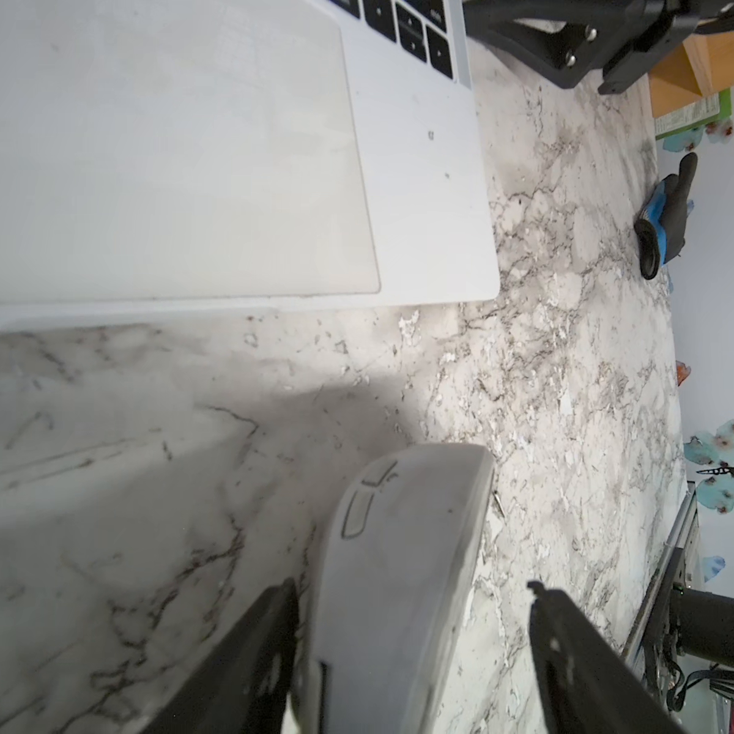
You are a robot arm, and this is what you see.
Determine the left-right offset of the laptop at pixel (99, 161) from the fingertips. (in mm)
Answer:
65 millimetres to the left
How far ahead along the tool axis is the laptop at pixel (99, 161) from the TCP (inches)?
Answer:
1.3 inches
